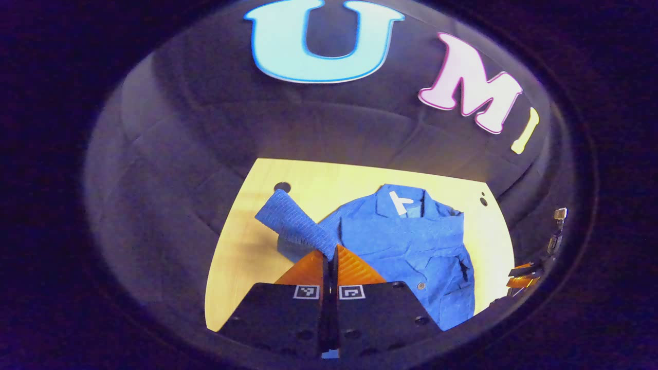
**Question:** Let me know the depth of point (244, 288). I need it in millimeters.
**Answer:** 321 mm

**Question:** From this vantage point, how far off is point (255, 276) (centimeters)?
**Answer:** 34.7 cm

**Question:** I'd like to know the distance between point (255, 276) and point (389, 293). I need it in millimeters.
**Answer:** 412 mm

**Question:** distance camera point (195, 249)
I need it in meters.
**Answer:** 0.458 m

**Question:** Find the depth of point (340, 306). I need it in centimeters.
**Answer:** 6.0 cm

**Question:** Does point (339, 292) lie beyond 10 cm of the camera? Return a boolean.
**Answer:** False

